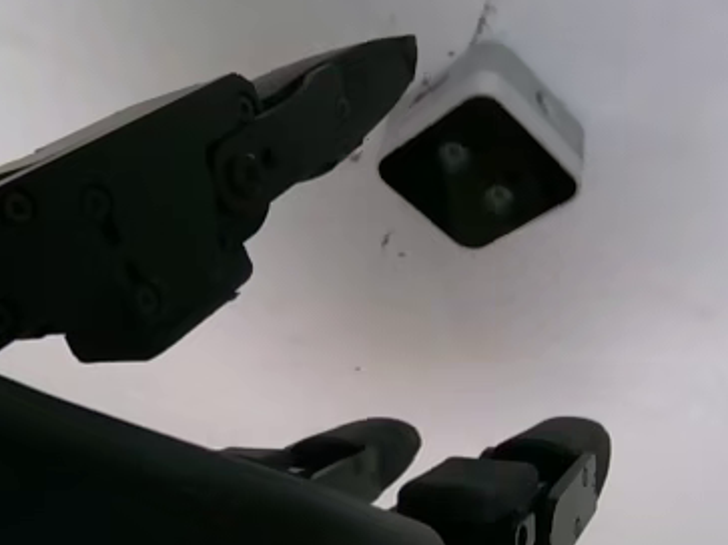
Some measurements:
**Question:** Which is at less depth: pixel <610, 543> or pixel <640, 297>?
**Answer:** pixel <640, 297>

**Question:** Tell me the distance from the viewpoint to pixel <400, 345>. Use centimeters.
**Answer:** 30.1cm

**Question:** Quick one: how much further out is pixel <492, 293> than pixel <81, 53>? Use centimeters.
**Answer:** 3.6cm

**Question:** distance from camera to pixel <520, 107>? Use centimeters.
**Answer:** 19.0cm

